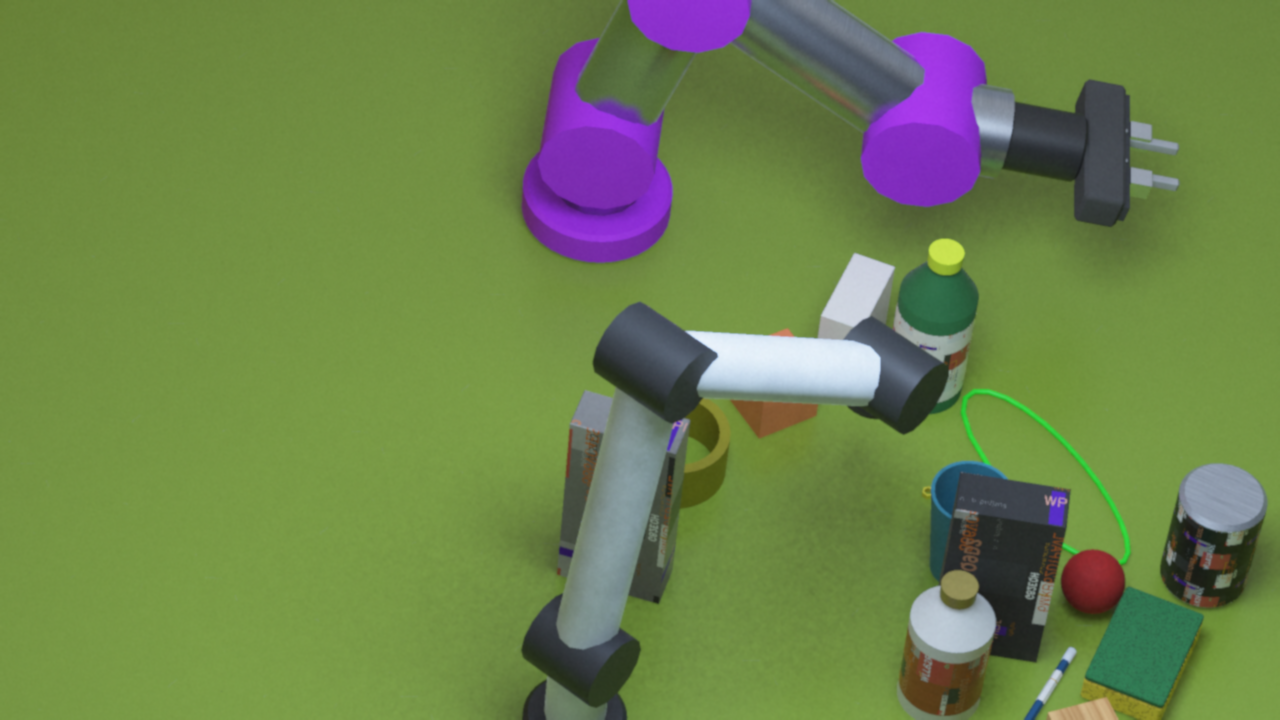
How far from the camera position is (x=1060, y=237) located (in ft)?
12.73

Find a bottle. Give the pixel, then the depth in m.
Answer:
(946,650), 3.428 m

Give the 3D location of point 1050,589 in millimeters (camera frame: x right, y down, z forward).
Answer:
(335, 187, 3479)

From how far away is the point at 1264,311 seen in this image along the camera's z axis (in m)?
3.83

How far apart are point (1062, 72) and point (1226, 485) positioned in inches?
23.96

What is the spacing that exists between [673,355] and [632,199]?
62.5 centimetres

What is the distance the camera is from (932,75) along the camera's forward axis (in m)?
3.68

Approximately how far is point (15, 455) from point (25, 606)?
0.536ft

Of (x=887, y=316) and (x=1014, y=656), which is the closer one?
(x=1014, y=656)

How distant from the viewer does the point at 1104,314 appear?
381.9 cm

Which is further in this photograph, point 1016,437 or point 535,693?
point 1016,437

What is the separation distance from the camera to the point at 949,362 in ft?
12.07

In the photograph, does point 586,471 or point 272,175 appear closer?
point 586,471

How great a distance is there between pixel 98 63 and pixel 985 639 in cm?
105.5

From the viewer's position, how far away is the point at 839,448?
3.69 meters

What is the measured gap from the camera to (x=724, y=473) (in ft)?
11.98

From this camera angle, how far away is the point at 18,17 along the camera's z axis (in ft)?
13.04

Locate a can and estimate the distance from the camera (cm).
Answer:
(1213,535), 352.8 cm

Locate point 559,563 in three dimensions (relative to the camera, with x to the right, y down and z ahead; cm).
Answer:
(-6.7, 17.0, 356.8)
